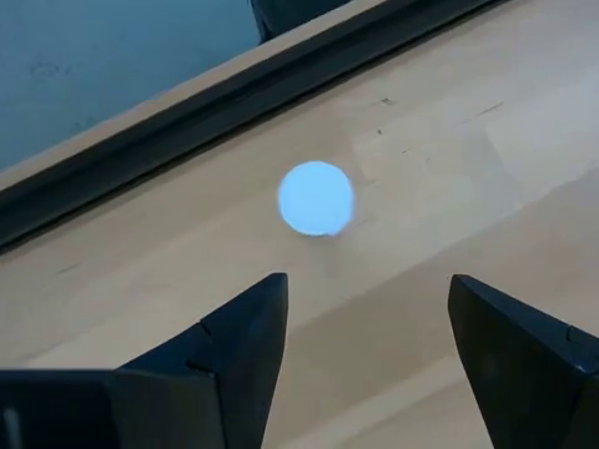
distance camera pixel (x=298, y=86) about 196 millimeters
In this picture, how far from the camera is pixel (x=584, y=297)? about 195 millimeters
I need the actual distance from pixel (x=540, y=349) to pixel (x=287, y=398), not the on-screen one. about 156 millimeters
